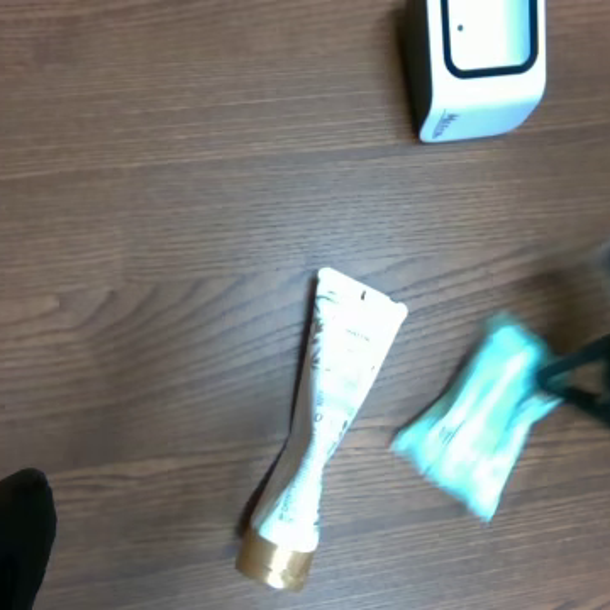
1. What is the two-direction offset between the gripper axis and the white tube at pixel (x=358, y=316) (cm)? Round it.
Right: 2 cm, then down: 11 cm.
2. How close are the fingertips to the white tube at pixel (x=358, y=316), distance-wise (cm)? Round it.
30 cm.
